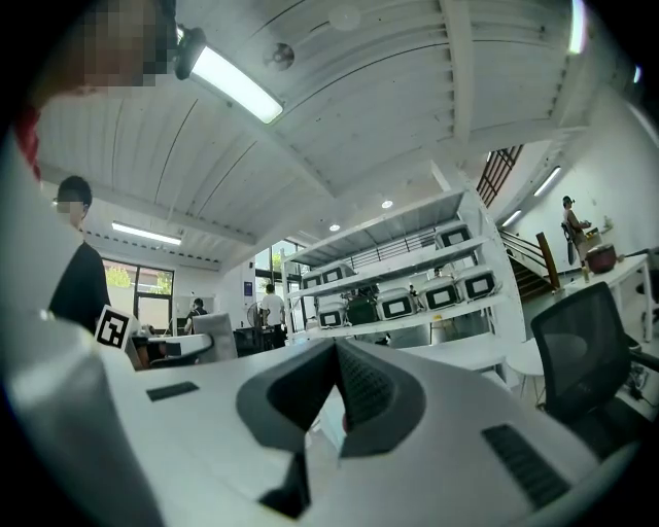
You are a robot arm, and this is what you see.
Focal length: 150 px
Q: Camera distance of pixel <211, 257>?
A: 12.0 feet
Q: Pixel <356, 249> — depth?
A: 6.4 feet
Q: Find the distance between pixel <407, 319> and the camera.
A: 3.4 feet
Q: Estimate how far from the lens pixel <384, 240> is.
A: 6.0 feet
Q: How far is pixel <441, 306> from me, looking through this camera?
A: 3.5 feet
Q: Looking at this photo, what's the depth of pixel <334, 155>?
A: 5.8 feet
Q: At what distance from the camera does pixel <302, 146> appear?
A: 5.1 feet
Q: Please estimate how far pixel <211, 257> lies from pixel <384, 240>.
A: 14.6 feet
